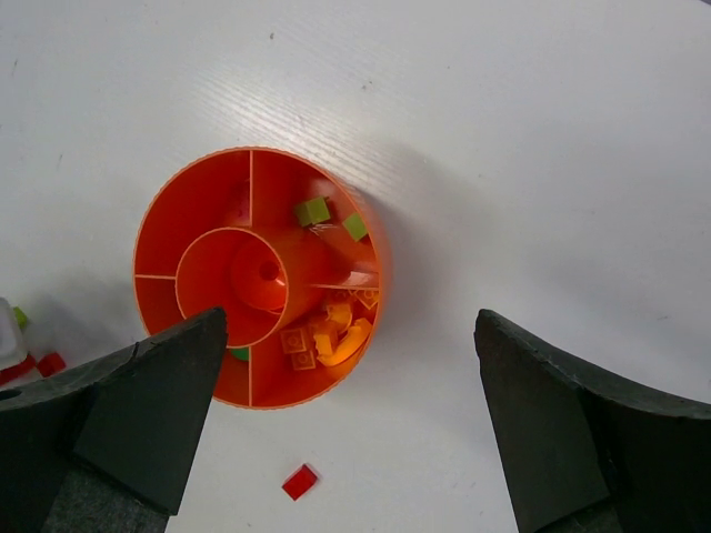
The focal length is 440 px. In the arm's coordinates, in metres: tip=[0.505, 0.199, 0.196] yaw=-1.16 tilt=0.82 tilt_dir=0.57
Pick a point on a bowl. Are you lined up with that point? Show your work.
Bowl: pixel (179, 202)
Where the gripper would land if lowered vertically: (383, 287)
Offset right in the image: about -0.127 m
Offset up in the image: about 0.047 m
Image right, in the arm's axes = (cos(yaw), sin(yaw)) = (cos(-1.16), sin(-1.16)) = (0.399, -0.917)
Image up, in the arm's axes = (-sin(yaw), cos(yaw)) = (0.917, 0.399)
Move = offset right * image right + offset up * image up = -0.127 * (0.399, -0.917) + 0.047 * (0.917, 0.399) = (-0.008, 0.135) m
New position = tip + move = (0.505, 0.199) + (-0.008, 0.135) = (0.497, 0.334) m
Distance to move = sqrt((-0.008)^2 + 0.135^2) = 0.135 m
Lined up (within 0.02 m)? 0.135 >= 0.02, so no
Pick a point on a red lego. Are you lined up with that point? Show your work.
Red lego: pixel (300, 482)
Where the gripper would land if lowered vertically: (383, 287)
Offset right in the image: about -0.077 m
Offset up in the image: about -0.168 m
Image right, in the arm's axes = (cos(yaw), sin(yaw)) = (cos(-1.16), sin(-1.16)) = (0.399, -0.917)
Image up, in the arm's axes = (-sin(yaw), cos(yaw)) = (0.917, 0.399)
Move = offset right * image right + offset up * image up = -0.077 * (0.399, -0.917) + (-0.168) * (0.917, 0.399) = (-0.185, 0.004) m
New position = tip + move = (0.505, 0.199) + (-0.185, 0.004) = (0.320, 0.203) m
Distance to move = sqrt((-0.185)^2 + 0.004^2) = 0.185 m
Lined up (within 0.02 m)? 0.185 >= 0.02, so no
